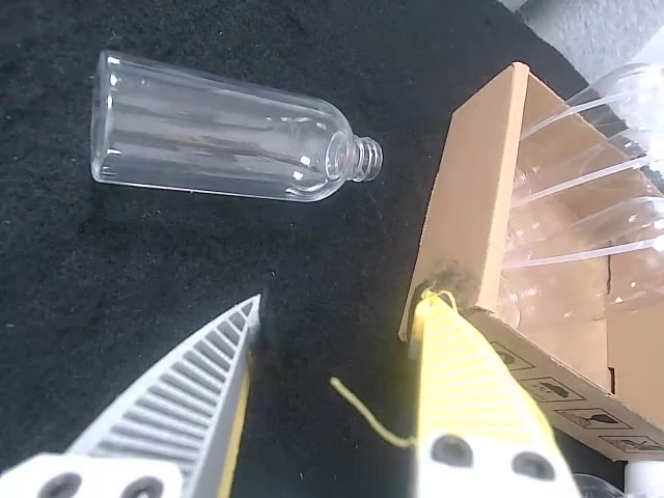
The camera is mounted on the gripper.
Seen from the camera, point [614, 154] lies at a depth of 22.9 cm.
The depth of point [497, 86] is 25.6 cm.
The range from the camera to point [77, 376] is 14.5 cm.
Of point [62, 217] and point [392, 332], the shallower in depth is point [62, 217].
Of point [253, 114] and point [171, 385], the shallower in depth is point [171, 385].
